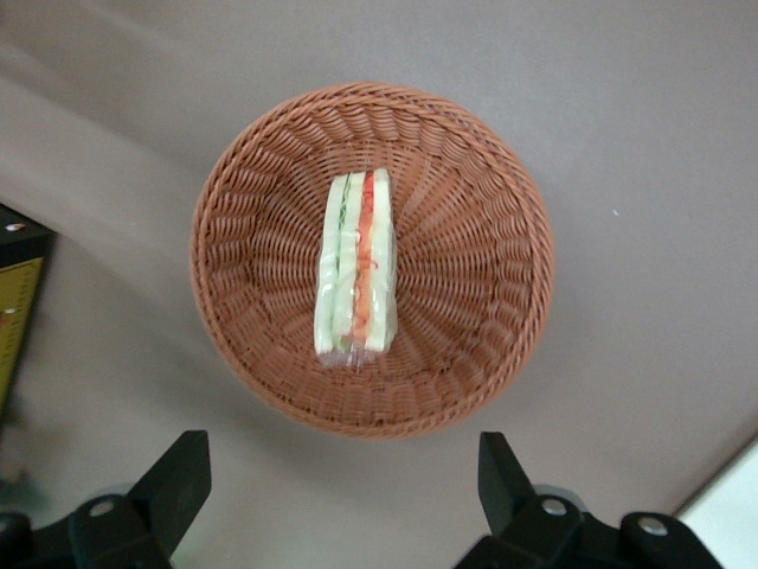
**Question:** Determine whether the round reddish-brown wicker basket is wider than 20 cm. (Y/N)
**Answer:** Y

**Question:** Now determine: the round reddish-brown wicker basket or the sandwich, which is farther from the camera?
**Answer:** round reddish-brown wicker basket

